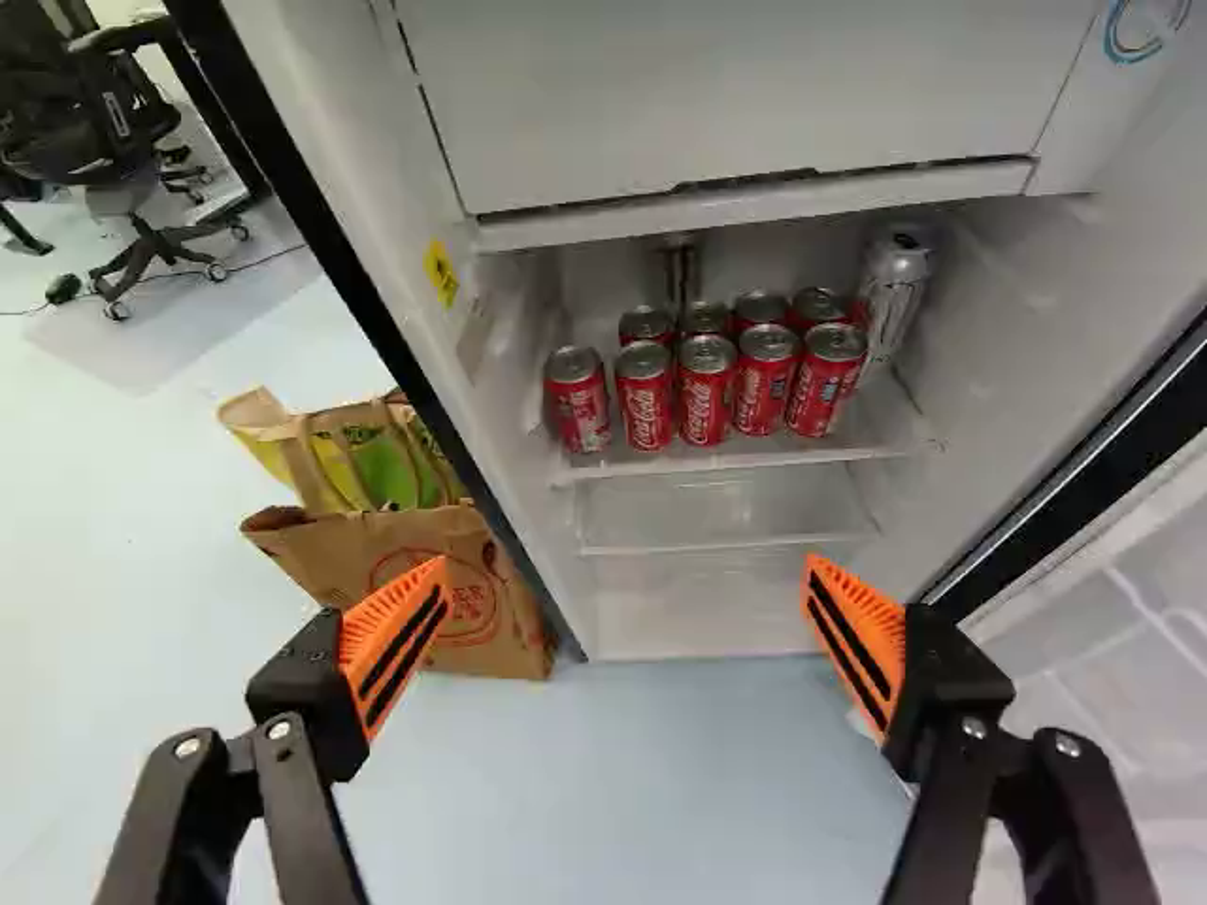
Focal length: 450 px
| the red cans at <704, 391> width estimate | 4.6 cm |
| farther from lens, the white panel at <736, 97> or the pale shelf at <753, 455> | the pale shelf |
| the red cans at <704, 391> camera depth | 41.1 cm |
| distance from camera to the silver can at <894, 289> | 40.9 cm |
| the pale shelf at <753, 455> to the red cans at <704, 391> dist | 9.3 cm |
